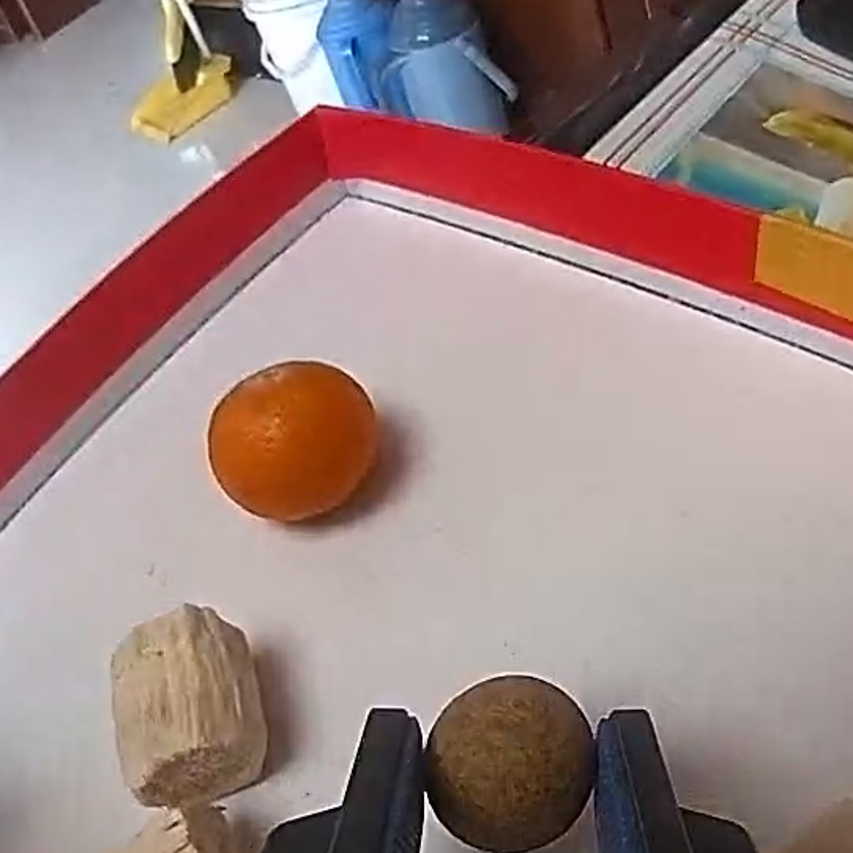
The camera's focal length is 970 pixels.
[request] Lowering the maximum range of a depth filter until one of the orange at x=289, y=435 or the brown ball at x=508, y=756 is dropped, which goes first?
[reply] The orange.
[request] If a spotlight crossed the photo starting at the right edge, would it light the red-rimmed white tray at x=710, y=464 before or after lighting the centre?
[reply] Before.
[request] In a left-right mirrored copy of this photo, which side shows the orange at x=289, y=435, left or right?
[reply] Right.
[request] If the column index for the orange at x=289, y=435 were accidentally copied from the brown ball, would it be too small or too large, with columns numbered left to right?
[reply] Too large.
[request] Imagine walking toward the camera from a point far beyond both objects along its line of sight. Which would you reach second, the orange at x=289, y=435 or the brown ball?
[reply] The brown ball.
